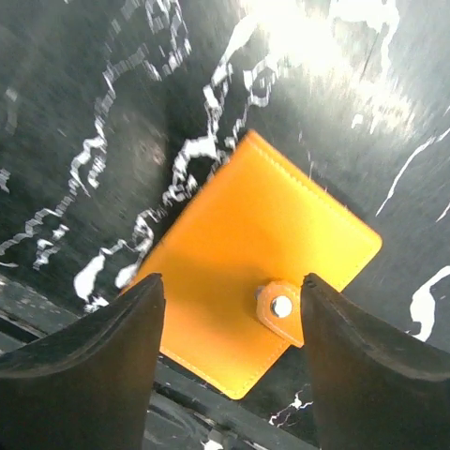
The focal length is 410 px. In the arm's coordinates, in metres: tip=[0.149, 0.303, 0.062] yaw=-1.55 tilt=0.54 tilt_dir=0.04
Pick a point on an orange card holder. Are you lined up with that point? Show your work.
Orange card holder: pixel (263, 230)
Spot straight below the gripper: (231, 253)
Gap right in the image ~ 0.013 m
Gap up in the image ~ 0.011 m
Image right, in the arm's axes = (cos(yaw), sin(yaw)) = (cos(-1.55), sin(-1.55)) = (0.021, -1.000)
Image up, in the arm's axes = (-sin(yaw), cos(yaw)) = (1.000, 0.021)
Move = gap right * image right + gap up * image up = 0.013 * (0.021, -1.000) + 0.011 * (1.000, 0.021) = (0.011, -0.013) m
New position = tip + move = (0.149, 0.303) + (0.011, -0.013) = (0.160, 0.290) m
Length of the move = sqrt(0.011**2 + (-0.013)**2) = 0.017 m
Lined up (within 0.02 m)? 0.017 < 0.02, so yes
